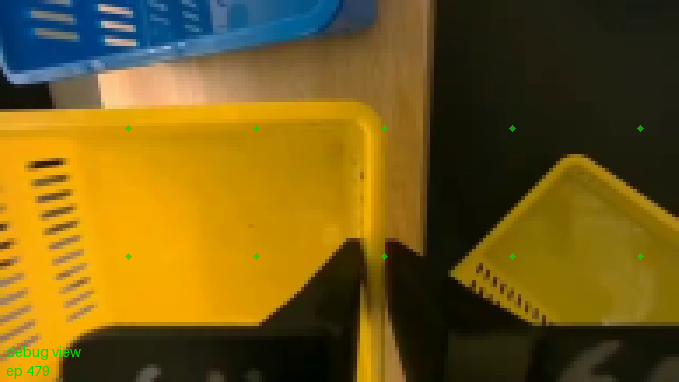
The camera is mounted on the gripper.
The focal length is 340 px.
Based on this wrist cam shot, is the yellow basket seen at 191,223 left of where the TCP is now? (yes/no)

Yes

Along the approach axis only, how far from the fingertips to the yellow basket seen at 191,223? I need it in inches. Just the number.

2.2

